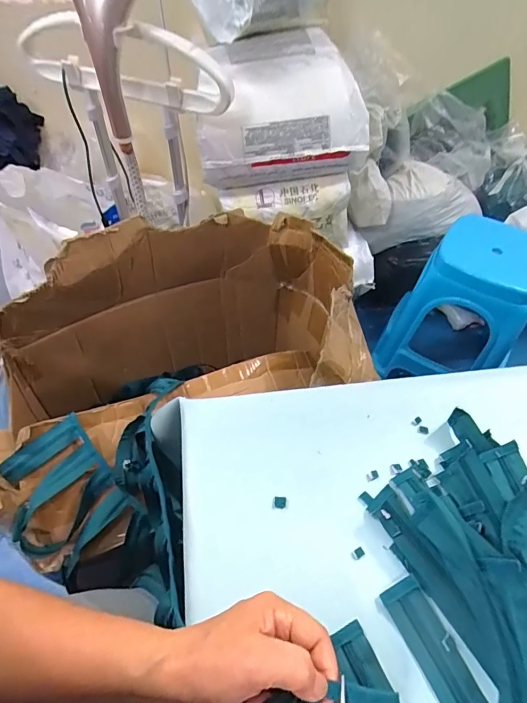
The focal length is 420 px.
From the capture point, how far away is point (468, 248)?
42.53 inches

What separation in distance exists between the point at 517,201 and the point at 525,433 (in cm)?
113.1

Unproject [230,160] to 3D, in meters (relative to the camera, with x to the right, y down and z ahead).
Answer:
(-0.075, -0.433, 0.942)

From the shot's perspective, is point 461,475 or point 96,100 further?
point 96,100

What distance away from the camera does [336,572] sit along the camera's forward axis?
0.36 metres

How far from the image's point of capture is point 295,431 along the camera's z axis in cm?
43.0

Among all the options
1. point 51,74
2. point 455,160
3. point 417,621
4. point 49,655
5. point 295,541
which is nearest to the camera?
point 49,655

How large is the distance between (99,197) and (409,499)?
1.01m

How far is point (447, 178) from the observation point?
1194 mm

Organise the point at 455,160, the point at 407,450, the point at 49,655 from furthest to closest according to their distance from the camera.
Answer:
the point at 455,160
the point at 407,450
the point at 49,655

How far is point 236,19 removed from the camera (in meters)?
0.79

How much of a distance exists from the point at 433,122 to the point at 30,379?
134.4cm

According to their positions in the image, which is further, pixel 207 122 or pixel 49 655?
pixel 207 122

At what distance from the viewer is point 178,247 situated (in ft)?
2.58

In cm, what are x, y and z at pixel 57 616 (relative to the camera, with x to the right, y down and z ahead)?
(-13.5, 17.4, 27.3)

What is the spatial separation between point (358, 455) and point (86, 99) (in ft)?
2.75

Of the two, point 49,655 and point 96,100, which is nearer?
point 49,655

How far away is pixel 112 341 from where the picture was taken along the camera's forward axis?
2.898 ft

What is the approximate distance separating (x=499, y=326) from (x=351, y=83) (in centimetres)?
67.3

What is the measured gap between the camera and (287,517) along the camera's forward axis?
1.256ft

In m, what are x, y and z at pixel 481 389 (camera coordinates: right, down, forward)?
(0.249, 0.043, 0.474)

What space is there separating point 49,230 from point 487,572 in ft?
3.30

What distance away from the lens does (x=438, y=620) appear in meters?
0.33
